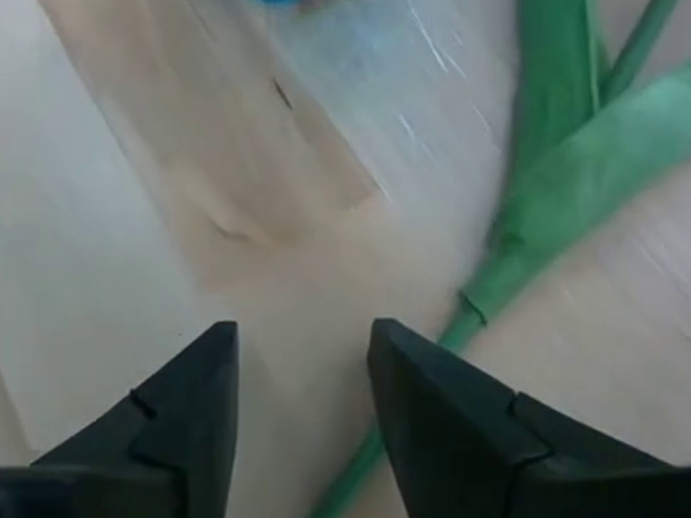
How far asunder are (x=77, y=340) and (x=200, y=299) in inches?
0.77

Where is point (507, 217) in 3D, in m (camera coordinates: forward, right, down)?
(0.091, 0.024, -0.006)

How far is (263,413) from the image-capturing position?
0.081m

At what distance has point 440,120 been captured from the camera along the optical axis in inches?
3.78

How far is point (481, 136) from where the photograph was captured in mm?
95

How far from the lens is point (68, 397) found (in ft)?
0.261

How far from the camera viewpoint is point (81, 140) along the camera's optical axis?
0.092 metres

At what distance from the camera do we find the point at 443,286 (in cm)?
8.8

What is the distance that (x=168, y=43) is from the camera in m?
0.100

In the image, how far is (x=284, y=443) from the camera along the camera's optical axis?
80mm

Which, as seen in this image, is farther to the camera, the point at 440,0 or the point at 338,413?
the point at 440,0

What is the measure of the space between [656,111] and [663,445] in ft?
0.164

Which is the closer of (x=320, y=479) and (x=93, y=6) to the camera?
(x=320, y=479)

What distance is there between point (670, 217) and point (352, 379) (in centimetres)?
5.4

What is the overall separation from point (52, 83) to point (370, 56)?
0.056 metres

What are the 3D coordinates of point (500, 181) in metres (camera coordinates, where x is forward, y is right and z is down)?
(0.093, 0.024, -0.012)

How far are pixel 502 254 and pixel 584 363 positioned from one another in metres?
0.019

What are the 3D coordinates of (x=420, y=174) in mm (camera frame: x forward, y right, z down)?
(93, 11, -13)

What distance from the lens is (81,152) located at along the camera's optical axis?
0.091 metres

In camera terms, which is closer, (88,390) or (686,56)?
(88,390)

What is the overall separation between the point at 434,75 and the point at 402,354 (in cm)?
4.8
